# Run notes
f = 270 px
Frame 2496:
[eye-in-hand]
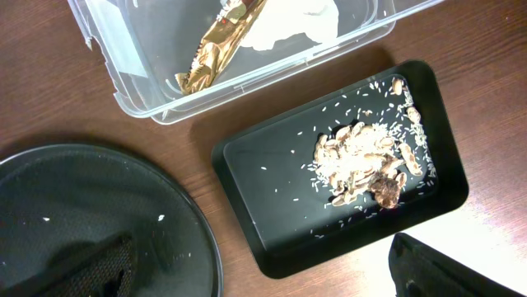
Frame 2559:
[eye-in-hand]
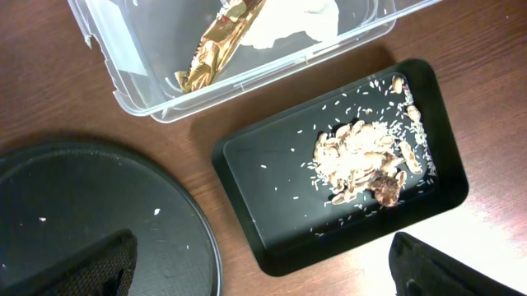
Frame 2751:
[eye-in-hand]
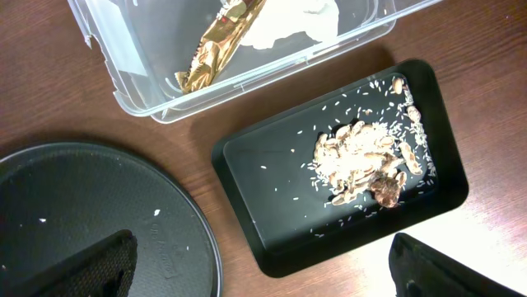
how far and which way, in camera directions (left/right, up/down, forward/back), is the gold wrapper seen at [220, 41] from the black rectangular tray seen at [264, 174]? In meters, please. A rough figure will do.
0.05 metres to the left, 0.15 metres up, 0.06 metres back
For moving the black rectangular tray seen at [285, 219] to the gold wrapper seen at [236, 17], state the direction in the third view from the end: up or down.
up
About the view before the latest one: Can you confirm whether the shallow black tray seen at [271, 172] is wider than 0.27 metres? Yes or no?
no
